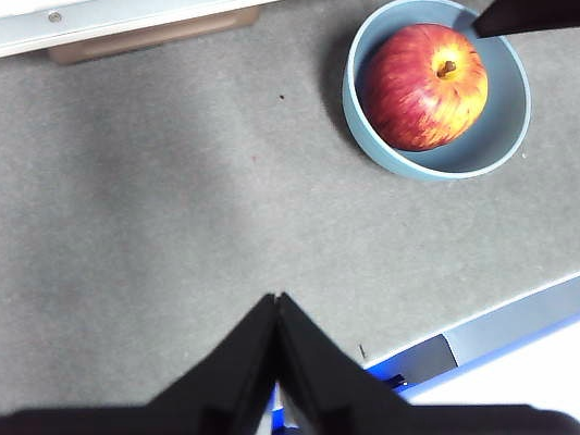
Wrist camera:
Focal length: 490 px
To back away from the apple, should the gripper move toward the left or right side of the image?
Left

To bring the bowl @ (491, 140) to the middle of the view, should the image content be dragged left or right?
Left

